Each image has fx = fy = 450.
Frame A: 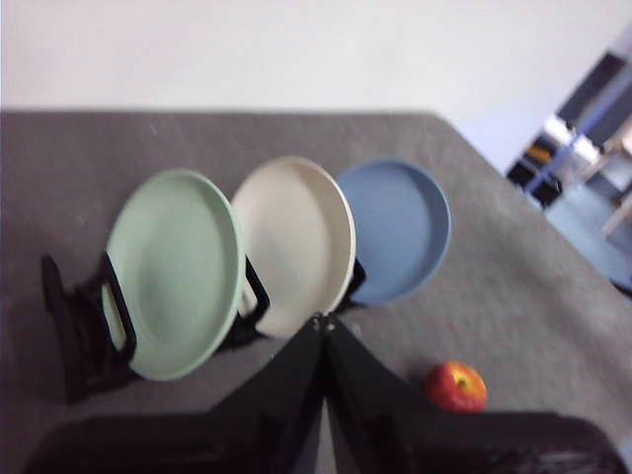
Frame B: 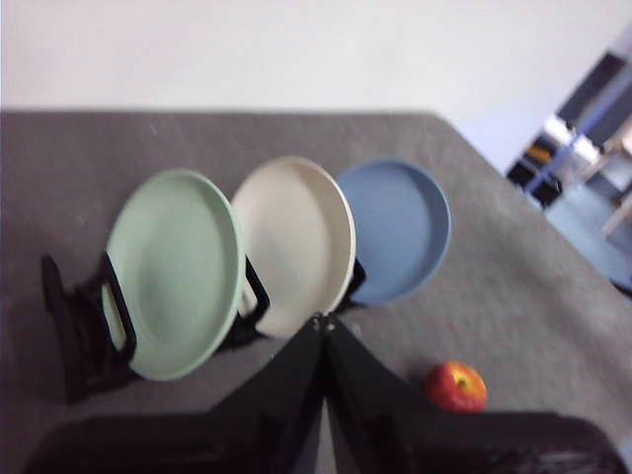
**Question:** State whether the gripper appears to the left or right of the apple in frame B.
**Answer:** left

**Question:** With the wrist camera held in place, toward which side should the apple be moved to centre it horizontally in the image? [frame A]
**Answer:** left

